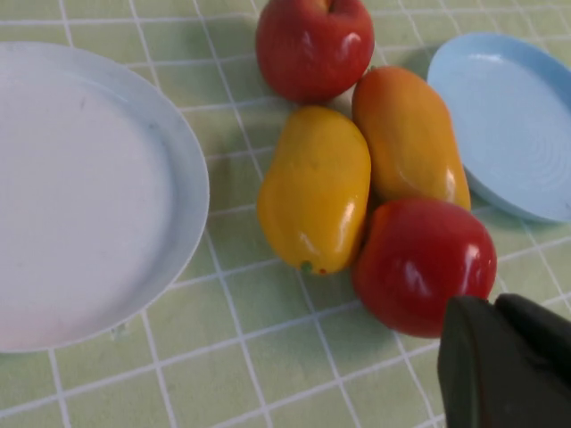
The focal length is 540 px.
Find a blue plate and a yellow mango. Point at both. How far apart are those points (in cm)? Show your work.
Blue plate: pixel (504, 91), depth ≈ 48.1 cm
Yellow mango: pixel (314, 191), depth ≈ 31.0 cm
Gap across the image ≈ 20.3 cm
Depth gap = 48.1 − 31.0 = 17.1 cm
Distance = √(gap across the image² + depth gap²) = √(20.3² + 17.1²) = 26.5 cm
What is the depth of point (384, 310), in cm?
30.2
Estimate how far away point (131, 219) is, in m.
0.317
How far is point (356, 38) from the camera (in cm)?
34.9
